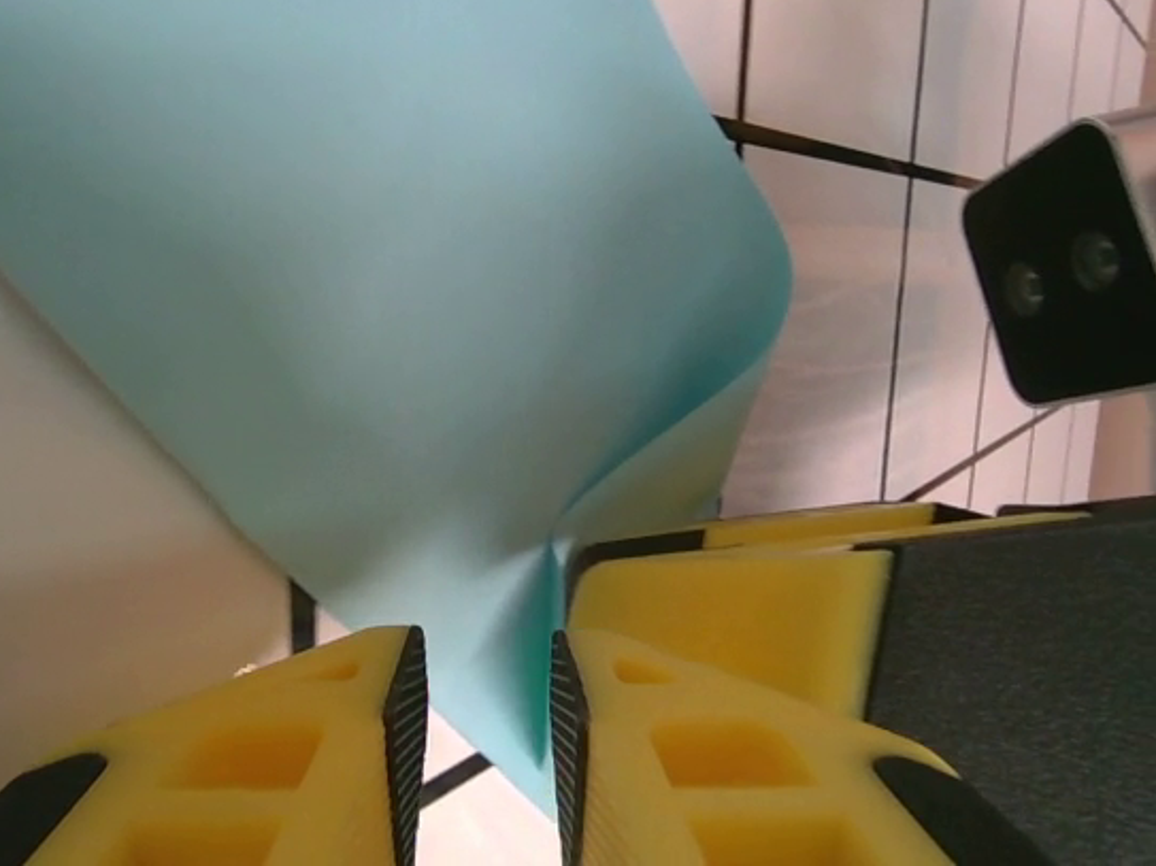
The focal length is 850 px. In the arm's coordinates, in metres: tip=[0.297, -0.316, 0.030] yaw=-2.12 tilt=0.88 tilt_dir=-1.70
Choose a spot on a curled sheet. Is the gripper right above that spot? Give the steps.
Curled sheet: pixel (333, 132)
Going straight down, the gripper lands at: (366, 611)
Gap right in the picture ≈ -0.004 m
Gap up in the picture ≈ 0.060 m
Picture right, in the arm's axes = (cos(yaw), sin(yaw)) = (cos(-2.12), sin(-2.12)) = (-0.522, -0.853)
Picture up, in the arm's axes = (-sin(yaw), cos(yaw)) = (0.853, -0.522)
Move = gap right × picture right + gap up × picture up = -0.004 × (-0.522, -0.853) + 0.060 × (0.853, -0.522) = (0.053, -0.028) m
Target = tip + move = (0.297, -0.316) + (0.053, -0.028) = (0.350, -0.344) m
Distance to move = √(0.053² + (-0.028)²) = 0.060 m
Lined up (within 0.02 m)? 0.060 ≥ 0.02, so no
